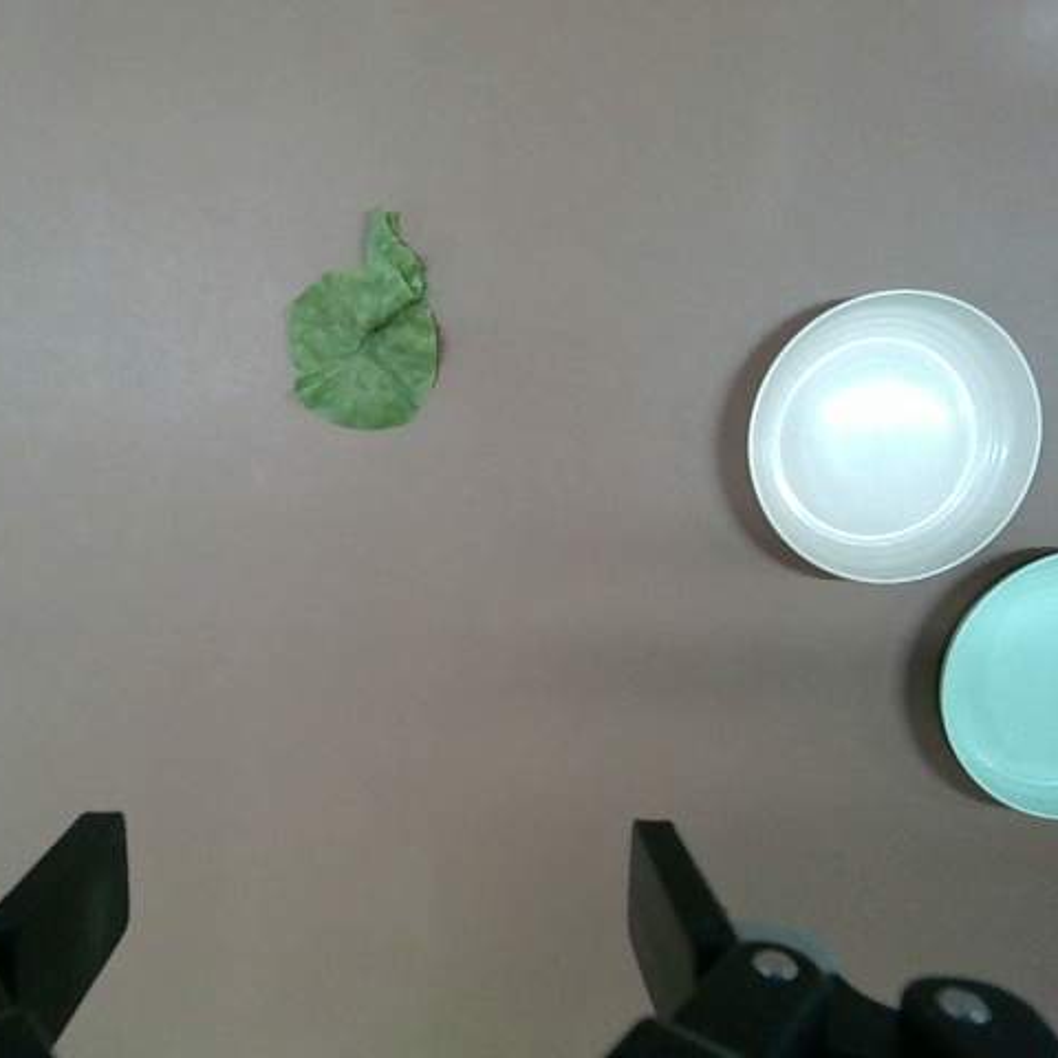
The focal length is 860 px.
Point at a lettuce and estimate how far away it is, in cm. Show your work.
Position in the image: (366, 353)
Opposite edges: (288, 330), (435, 313)
Size in the image = sqrt((435 - 288)^2 + (330 - 313)^2) = 148 px
Physical size ≈ 10.2 cm
Distance from the camera = focal length * physical size / size in the image = 860 * 10.2 / 148 = 59.3 cm
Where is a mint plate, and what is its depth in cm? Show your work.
Position in the image: (1045, 686)
Opposite edges: (1035, 560), (1035, 816)
Size in the image = 816 - 560 = 256 px
Physical size ≈ 18.8 cm
Distance from the camera = focal length * physical size / size in the image = 860 * 18.8 / 256 = 63.2 cm
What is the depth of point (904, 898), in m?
0.646
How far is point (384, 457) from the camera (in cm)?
60.4
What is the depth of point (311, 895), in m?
0.649
